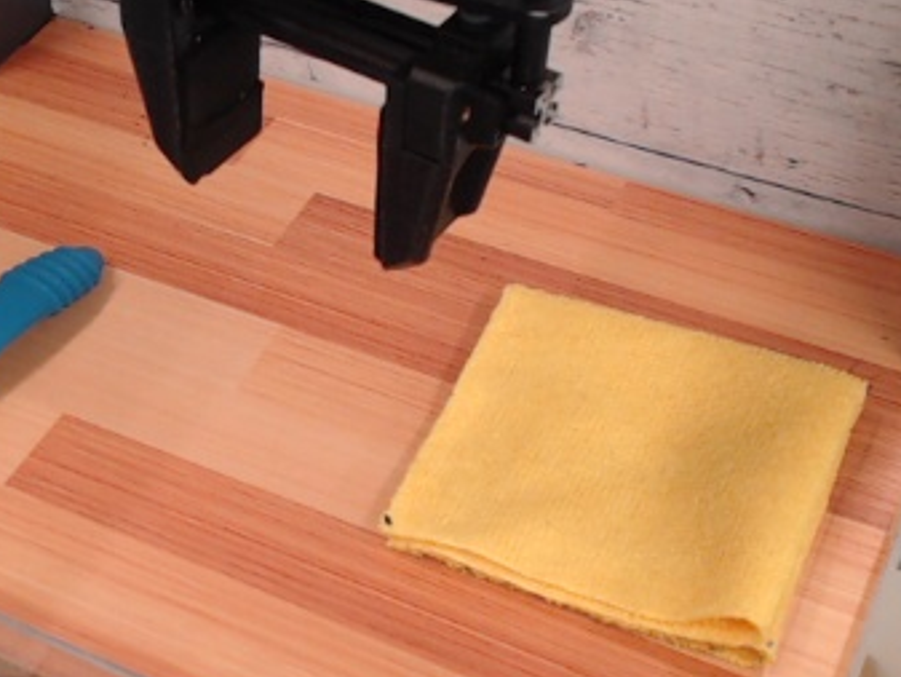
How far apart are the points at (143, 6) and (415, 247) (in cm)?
7.2
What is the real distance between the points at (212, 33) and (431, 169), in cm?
6.2
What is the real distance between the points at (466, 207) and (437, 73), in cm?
5.1
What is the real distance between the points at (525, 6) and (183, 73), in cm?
8.1
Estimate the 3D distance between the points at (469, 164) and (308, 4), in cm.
4.7
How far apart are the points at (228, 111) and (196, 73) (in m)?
0.019
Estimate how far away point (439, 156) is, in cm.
29.9
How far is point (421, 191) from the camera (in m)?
0.308
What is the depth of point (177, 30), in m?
0.322
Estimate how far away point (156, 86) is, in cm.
33.5
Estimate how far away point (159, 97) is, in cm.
33.7
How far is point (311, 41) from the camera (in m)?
0.314
